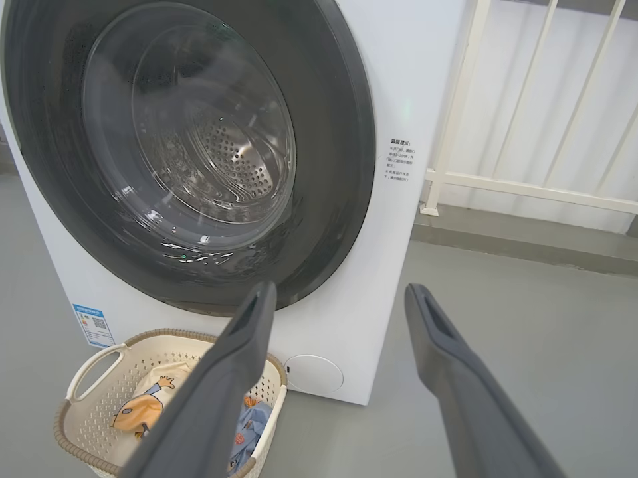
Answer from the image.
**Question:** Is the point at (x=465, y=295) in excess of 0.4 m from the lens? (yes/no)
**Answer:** yes

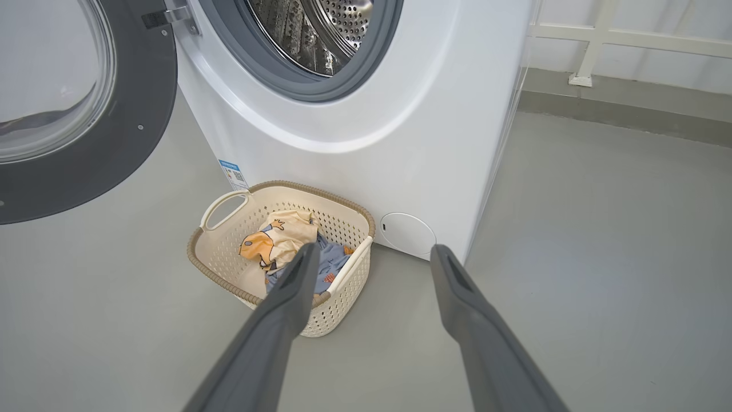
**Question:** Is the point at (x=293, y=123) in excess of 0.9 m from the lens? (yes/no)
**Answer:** no

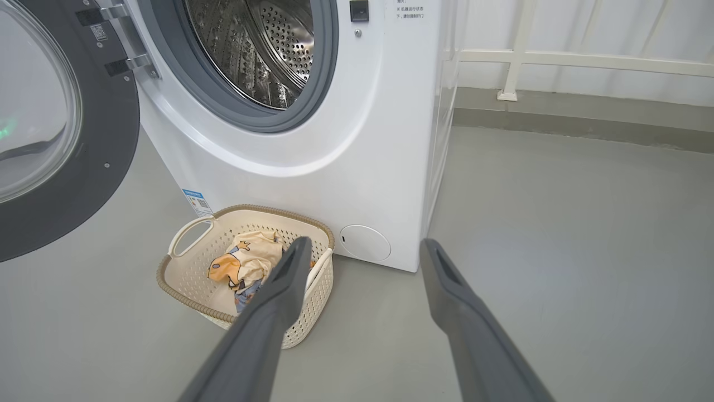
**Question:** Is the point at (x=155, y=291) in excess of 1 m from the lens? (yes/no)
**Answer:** no

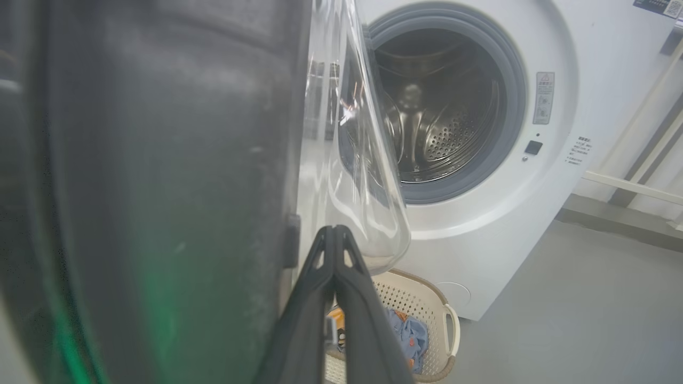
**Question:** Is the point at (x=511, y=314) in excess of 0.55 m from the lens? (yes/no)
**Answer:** yes

